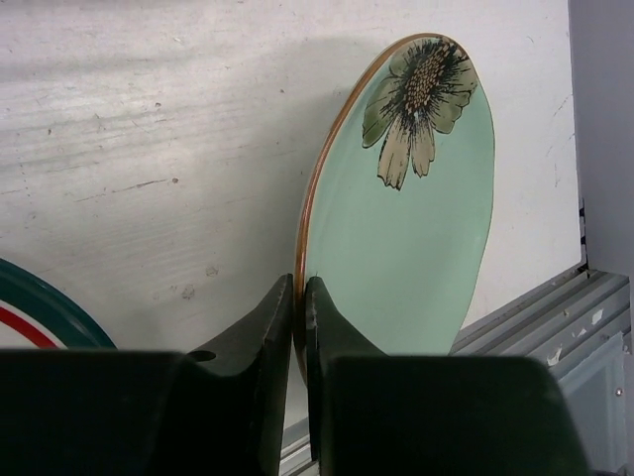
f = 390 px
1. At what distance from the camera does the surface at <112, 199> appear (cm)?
The surface at <112, 199> has a depth from the camera of 17.2 centimetres.
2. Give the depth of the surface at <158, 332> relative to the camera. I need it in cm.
The distance from the camera to the surface at <158, 332> is 18.8 centimetres.
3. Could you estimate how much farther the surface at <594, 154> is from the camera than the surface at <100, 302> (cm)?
From the viewpoint, the surface at <594, 154> is farther than the surface at <100, 302> by approximately 20.1 centimetres.
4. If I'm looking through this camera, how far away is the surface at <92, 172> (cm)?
The z-distance from the camera to the surface at <92, 172> is 16.7 centimetres.
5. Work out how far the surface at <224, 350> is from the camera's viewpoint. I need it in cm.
Seen from the camera, the surface at <224, 350> lies at a depth of 7.9 centimetres.
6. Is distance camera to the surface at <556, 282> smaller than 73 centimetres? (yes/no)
yes
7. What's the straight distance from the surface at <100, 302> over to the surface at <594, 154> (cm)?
The direct distance between the surface at <100, 302> and the surface at <594, 154> works out to 43.6 centimetres.
